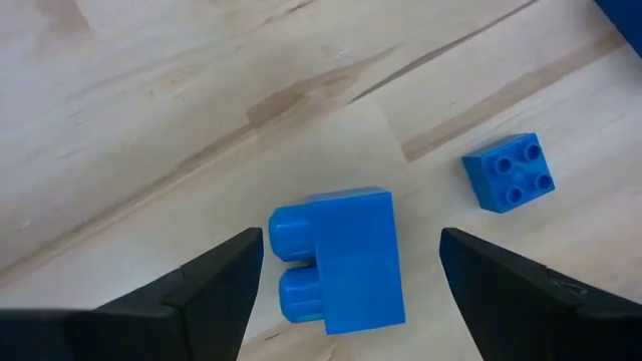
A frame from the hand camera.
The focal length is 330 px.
### Looking at the image, how far left or right of the fingertips is the chunky brick at x=340, y=260?
Just about 0.3 centimetres to the left.

### In tool terms, how much left/right and up/down until the tool tip points at the tiny brick at x=509, y=173?
8.0 centimetres to the right and 0.6 centimetres up, roughly.

### To center the gripper's aim on the chunky brick at x=340, y=260, which vertical direction in the camera picture?
I'd say down.

